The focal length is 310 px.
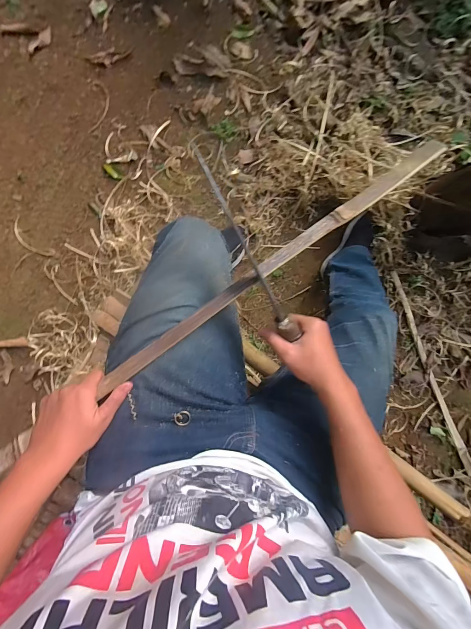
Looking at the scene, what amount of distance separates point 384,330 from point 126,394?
444mm

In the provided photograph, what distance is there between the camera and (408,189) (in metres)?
0.852

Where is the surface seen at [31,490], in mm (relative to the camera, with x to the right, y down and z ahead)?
(-226, 194, 340)

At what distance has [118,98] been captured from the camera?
3.183ft

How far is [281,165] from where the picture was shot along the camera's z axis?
95.9 centimetres

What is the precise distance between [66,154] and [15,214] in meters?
0.247

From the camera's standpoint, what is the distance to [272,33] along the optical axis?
990 millimetres

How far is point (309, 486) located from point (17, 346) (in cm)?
96.8

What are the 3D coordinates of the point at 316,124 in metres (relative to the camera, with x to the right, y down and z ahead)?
(0.240, -0.563, 0.913)

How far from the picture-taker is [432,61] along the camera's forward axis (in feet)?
3.267

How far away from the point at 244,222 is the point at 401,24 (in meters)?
0.801

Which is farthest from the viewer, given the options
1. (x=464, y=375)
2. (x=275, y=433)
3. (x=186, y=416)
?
(x=464, y=375)

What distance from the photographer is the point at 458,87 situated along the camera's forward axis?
39.43 inches

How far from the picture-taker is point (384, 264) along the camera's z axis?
1.015 m

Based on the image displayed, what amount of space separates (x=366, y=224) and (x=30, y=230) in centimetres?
104.6

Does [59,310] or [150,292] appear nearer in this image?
[150,292]

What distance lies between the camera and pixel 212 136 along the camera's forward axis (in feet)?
3.207

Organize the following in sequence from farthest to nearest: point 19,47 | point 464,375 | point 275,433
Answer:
point 464,375 → point 19,47 → point 275,433

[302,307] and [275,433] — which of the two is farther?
[302,307]

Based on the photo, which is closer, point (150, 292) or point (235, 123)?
point (150, 292)

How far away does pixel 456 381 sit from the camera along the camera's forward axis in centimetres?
112.4

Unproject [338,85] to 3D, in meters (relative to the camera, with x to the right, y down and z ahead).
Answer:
(0.332, -0.735, 0.990)

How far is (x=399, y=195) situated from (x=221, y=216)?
1.714ft
